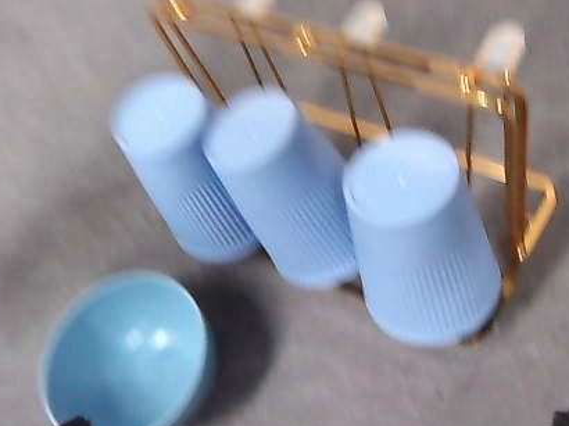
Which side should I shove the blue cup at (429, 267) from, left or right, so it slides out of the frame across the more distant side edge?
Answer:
right
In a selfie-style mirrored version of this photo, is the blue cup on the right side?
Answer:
no
